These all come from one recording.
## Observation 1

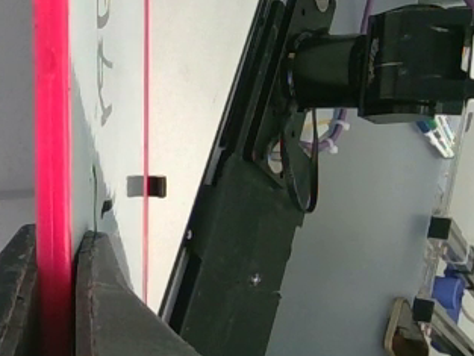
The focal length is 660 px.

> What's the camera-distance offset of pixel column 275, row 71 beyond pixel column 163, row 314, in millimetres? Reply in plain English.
Around 84 mm, I think.
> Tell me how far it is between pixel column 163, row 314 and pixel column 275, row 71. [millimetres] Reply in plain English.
Somewhere around 223 mm.
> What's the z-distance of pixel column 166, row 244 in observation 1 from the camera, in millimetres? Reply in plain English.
I'd say 470 mm.
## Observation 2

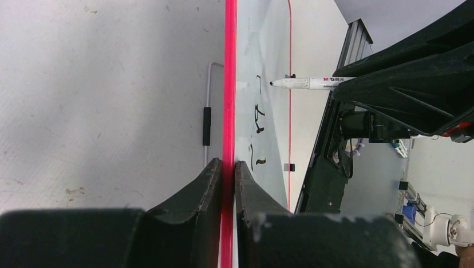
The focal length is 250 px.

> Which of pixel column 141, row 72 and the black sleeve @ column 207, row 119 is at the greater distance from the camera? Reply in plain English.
I'd go with the black sleeve @ column 207, row 119.
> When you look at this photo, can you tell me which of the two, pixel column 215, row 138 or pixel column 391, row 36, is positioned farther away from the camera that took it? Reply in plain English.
Pixel column 391, row 36 is further away.
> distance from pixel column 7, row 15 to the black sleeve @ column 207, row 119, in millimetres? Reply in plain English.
218 mm or so.
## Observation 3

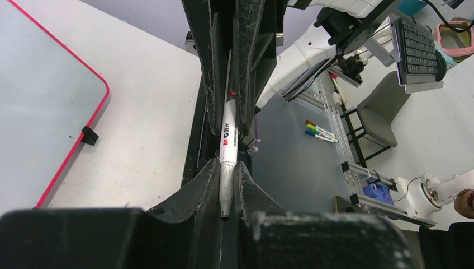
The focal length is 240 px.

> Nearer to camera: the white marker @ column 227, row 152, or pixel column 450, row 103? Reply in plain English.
The white marker @ column 227, row 152 is in front.
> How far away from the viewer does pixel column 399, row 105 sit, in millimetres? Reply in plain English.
Somewhere near 2242 mm.
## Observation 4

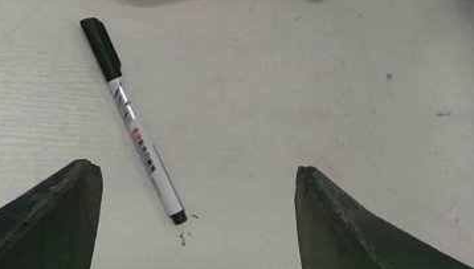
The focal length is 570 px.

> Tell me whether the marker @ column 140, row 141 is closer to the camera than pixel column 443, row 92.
yes
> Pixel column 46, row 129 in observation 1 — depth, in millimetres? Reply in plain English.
108 mm, roughly.
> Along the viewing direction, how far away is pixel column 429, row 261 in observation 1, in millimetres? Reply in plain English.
996 mm, roughly.
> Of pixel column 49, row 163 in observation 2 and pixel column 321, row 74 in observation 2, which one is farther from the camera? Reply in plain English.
My answer is pixel column 321, row 74 in observation 2.
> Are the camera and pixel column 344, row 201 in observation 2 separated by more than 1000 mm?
no
